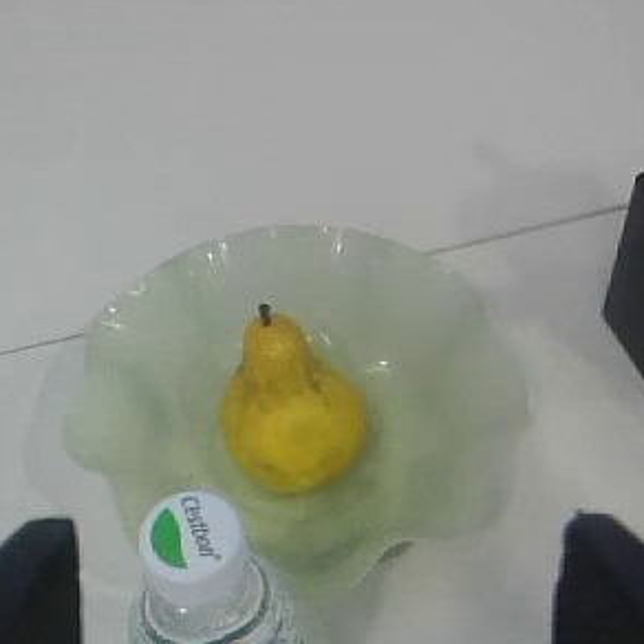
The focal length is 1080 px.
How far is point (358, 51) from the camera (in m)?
0.787
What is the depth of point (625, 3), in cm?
81.0
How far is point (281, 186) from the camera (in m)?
0.696
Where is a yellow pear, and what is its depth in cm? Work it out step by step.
Location: (292, 415)
Edges: (241, 364), (339, 472)
Apparent span = √((339 - 241)² + (472 - 364)²) = 146 px
Actual span ≈ 6.8 cm
Distance from the camera = focal length × actual span / apparent span = 1080 × 6.8 / 146 = 50.3 cm
